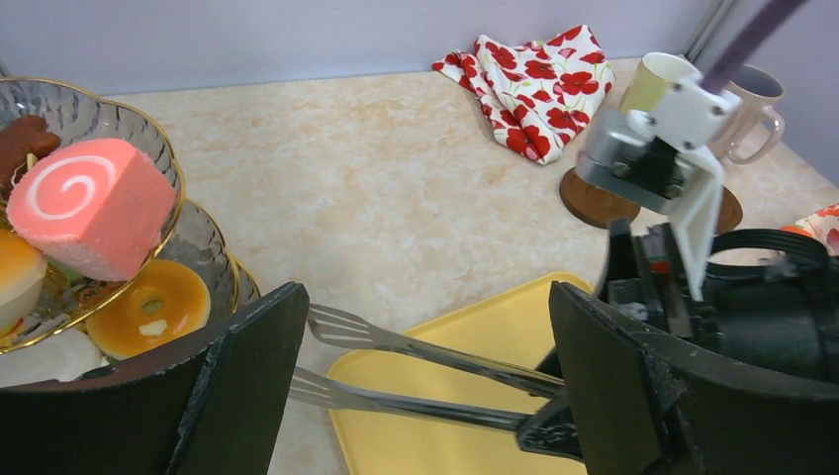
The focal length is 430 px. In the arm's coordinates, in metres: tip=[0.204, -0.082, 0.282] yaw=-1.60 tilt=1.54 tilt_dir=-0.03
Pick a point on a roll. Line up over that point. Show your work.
Roll: at (88, 208)
Spot straight below the gripper: (390, 460)
Gap right in the picture ≈ -0.140 m
Gap up in the picture ≈ 0.042 m
Picture right, in the arm's axes = (cos(yaw), sin(yaw)) = (cos(-1.60), sin(-1.60)) = (-0.029, -1.000)
Picture up, in the arm's axes = (-sin(yaw), cos(yaw)) = (1.000, -0.029)
Move = gap right * picture right + gap up * picture up = -0.140 * (-0.029, -1.000) + 0.042 * (1.000, -0.029) = (0.046, 0.139) m
Target = tip + move = (0.204, -0.082) + (0.046, 0.139) = (0.250, 0.057) m
Length of the move = sqrt(0.046^2 + 0.139^2) = 0.146 m
Lined up already (within 0.02 m)? 0.146 >= 0.02, so no
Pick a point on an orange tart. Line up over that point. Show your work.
Orange tart: at (148, 306)
Spot straight below the gripper: (390, 460)
Gap right in the picture ≈ -0.167 m
Gap up in the picture ≈ 0.059 m
Picture right, in the arm's axes = (cos(yaw), sin(yaw)) = (cos(-1.60), sin(-1.60)) = (-0.029, -1.000)
Picture up, in the arm's axes = (-sin(yaw), cos(yaw)) = (1.000, -0.029)
Move = gap right * picture right + gap up * picture up = -0.167 * (-0.029, -1.000) + 0.059 * (1.000, -0.029) = (0.064, 0.165) m
Target = tip + move = (0.204, -0.082) + (0.064, 0.165) = (0.268, 0.083) m
Length of the move = sqrt(0.064^2 + 0.165^2) = 0.177 m
Lined up already (within 0.02 m)? 0.177 >= 0.02, so no
